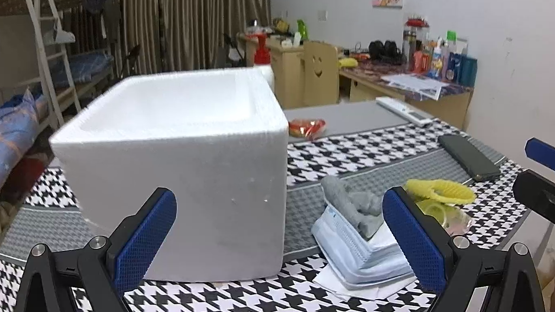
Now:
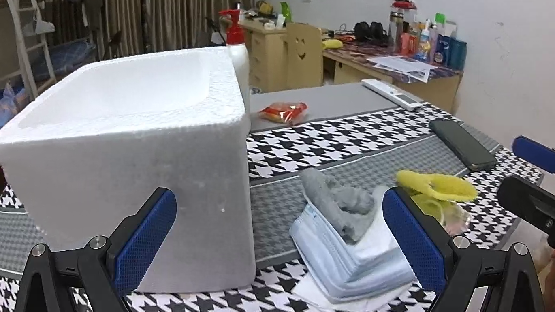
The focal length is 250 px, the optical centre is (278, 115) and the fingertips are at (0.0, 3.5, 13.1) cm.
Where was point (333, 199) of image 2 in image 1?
[350, 201]
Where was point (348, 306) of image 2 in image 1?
[362, 293]
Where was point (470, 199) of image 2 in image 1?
[472, 204]
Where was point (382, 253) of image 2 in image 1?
[391, 244]
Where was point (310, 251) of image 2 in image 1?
[329, 246]
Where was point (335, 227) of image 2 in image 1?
[352, 224]
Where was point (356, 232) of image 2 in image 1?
[369, 230]
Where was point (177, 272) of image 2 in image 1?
[213, 263]
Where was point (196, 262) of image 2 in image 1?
[234, 254]
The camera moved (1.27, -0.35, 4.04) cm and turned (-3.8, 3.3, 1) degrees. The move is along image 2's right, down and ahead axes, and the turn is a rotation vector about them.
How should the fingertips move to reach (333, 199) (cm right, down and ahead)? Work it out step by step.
Match in image 1: (350, 201)
Lens distortion: too large to triangulate
Estimated depth ≈ 20.8 cm
Right of the camera ≈ 4.8 cm
Down from the camera ≈ 7.3 cm
From the fingertips = (right, down, depth) - fingertips = (4.8, 7.3, 20.8) - (0.0, 3.5, 13.1) = (4.8, 3.8, 7.7) cm
Would the fingertips close on that exact spot? no
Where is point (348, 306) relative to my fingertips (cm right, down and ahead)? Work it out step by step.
Match in image 1: (362, 293)
Lens distortion: too large to triangulate
Estimated depth ≈ 15.2 cm
Right of the camera ≈ 5.6 cm
Down from the camera ≈ 15.4 cm
From the fingertips = (right, down, depth) - fingertips = (5.6, 15.4, 15.2) - (0.0, 3.5, 13.1) = (5.6, 11.9, 2.1) cm
Would the fingertips close on that exact spot? no
